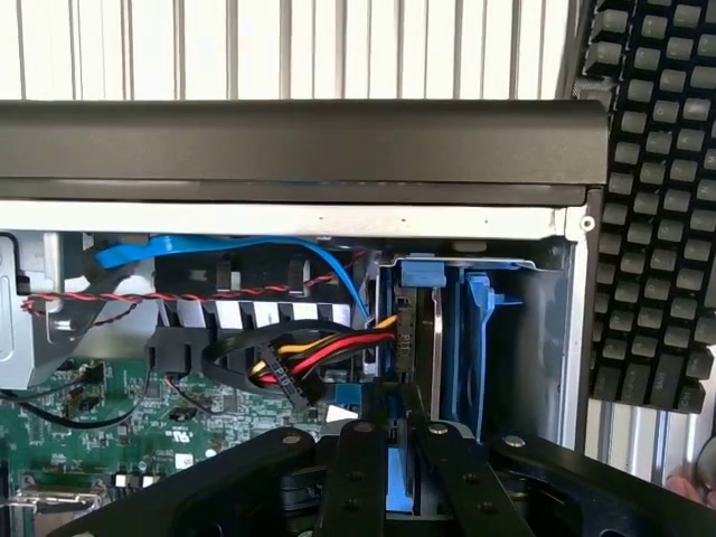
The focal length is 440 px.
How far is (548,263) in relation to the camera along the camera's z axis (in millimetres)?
164

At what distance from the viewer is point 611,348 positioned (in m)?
0.29

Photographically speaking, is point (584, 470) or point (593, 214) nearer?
point (584, 470)

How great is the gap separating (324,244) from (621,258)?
8.14 inches

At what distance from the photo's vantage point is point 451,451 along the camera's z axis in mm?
97

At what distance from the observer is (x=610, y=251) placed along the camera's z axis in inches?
11.05

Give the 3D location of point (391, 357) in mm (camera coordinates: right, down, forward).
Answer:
(14, 34, 180)

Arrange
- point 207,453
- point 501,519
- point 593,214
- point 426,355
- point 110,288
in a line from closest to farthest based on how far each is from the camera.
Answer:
point 501,519 → point 593,214 → point 426,355 → point 110,288 → point 207,453

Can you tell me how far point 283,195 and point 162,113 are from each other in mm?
52

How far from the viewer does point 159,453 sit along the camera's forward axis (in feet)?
1.08

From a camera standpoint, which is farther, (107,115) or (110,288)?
(110,288)

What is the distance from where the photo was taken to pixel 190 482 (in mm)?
83

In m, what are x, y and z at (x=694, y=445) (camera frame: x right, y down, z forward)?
(0.251, 0.129, 0.325)

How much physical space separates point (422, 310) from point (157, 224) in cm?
10.4

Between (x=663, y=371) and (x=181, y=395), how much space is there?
328mm

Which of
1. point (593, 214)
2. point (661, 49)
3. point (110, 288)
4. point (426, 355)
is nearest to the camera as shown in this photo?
point (593, 214)

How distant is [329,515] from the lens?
0.07 metres

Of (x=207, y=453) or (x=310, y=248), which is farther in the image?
(x=207, y=453)

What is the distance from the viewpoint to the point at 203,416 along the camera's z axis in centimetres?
32.6

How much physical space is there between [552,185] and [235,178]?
0.354 feet

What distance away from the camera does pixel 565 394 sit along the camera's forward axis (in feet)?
0.52

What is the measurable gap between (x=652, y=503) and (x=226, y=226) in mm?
139

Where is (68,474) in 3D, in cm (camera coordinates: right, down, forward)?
(-22.4, 15.6, 33.7)
